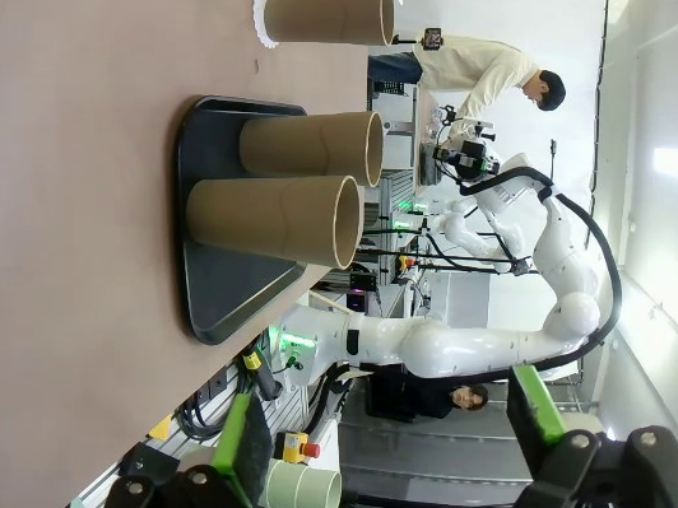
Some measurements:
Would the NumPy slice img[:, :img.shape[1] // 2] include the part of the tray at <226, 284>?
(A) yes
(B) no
(A)

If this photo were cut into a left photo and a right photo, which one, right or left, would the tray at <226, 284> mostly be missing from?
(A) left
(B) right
(B)

